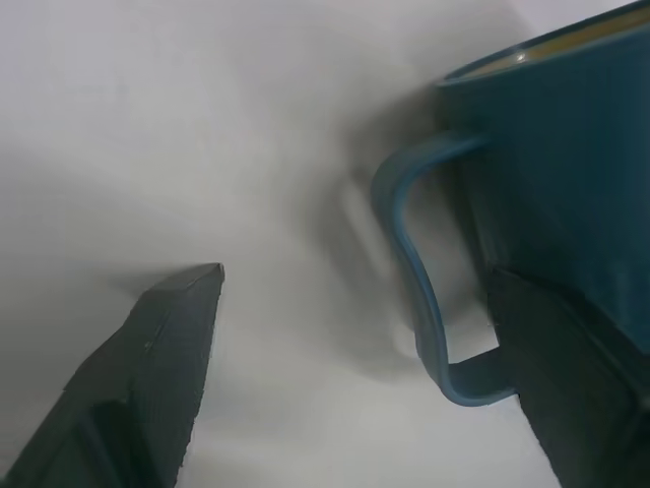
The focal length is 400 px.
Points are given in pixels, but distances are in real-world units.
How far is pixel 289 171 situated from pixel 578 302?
0.241ft

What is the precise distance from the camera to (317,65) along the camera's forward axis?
10.5 cm

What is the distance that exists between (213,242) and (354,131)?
0.049 metres

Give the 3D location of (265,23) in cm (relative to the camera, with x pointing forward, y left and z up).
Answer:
(9.8, 1.5, 5.5)

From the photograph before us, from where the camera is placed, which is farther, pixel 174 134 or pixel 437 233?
pixel 437 233

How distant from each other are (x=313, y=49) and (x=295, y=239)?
0.051 meters

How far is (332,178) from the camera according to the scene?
113 millimetres

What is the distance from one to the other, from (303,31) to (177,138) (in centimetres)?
4.3

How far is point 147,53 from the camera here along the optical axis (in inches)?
3.58

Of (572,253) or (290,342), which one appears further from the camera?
(290,342)

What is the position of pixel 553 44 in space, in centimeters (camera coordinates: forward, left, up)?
(10.7, -6.2, 5.5)

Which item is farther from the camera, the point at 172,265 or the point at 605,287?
the point at 172,265

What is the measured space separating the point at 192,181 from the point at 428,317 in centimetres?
6.8

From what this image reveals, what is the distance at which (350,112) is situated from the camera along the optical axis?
0.111 m

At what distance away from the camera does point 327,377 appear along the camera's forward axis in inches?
5.00

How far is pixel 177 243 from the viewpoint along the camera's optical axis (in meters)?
0.101

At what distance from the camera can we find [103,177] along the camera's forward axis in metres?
0.093

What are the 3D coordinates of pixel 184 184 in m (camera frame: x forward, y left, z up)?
(0.099, 0.035, 0.015)

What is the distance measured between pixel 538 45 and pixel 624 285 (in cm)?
7.0

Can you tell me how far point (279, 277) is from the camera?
0.114 m

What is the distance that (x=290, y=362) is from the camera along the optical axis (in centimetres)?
12.1
